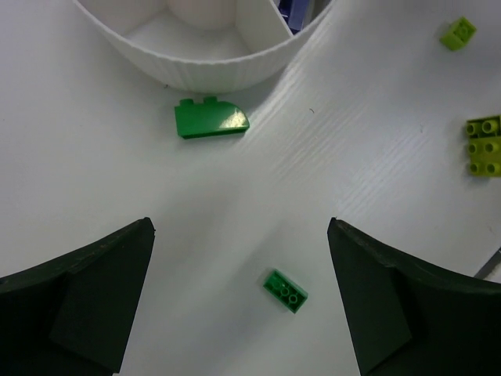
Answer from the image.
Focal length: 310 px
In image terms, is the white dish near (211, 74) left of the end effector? Yes.
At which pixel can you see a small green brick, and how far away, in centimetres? (284, 291), 23.6 centimeters
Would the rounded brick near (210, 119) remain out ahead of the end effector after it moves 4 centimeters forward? Yes.
